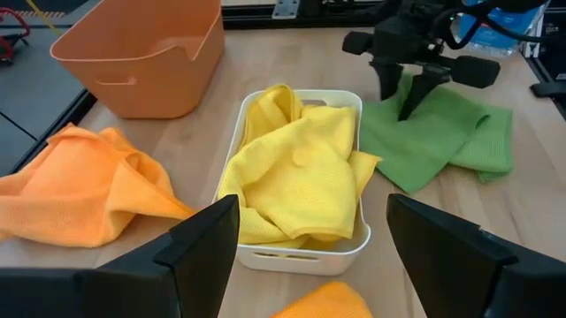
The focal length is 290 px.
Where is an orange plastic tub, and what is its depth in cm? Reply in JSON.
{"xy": [140, 49], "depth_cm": 54.5}
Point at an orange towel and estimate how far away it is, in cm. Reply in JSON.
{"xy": [334, 301], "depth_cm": 24.6}
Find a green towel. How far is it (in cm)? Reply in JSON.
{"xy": [455, 132], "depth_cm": 36.2}
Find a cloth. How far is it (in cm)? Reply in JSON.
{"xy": [91, 182], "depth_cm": 35.3}
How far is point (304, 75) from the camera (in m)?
0.492
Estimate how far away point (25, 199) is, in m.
0.309
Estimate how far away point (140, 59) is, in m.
0.346
